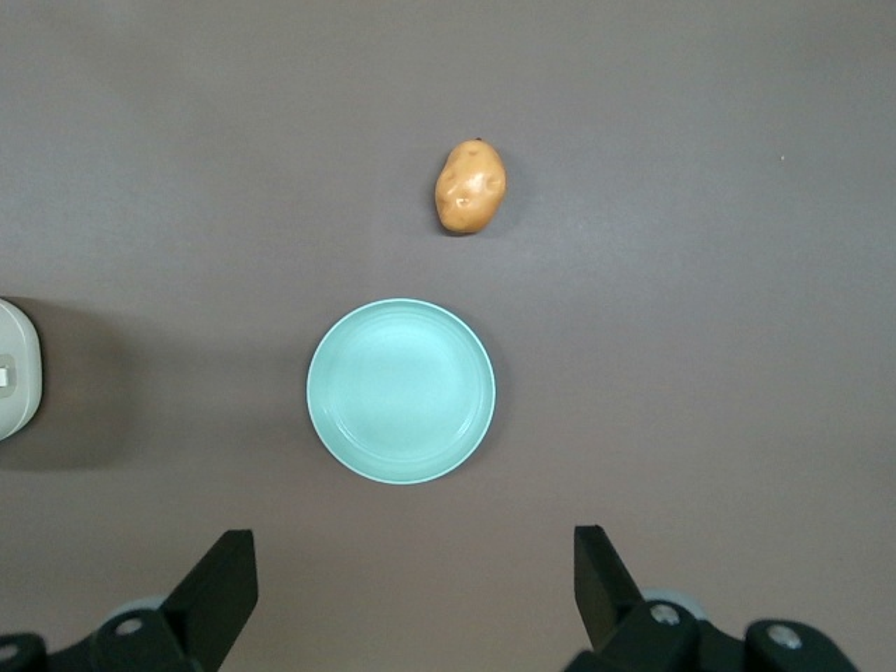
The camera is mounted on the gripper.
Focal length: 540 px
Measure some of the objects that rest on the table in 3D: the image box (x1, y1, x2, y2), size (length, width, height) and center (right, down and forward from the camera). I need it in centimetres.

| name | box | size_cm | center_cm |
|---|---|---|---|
| turquoise plate | [307, 298, 496, 484] | [19.3, 19.2, 1.9] | [-5.0, 6.0, 58.2] |

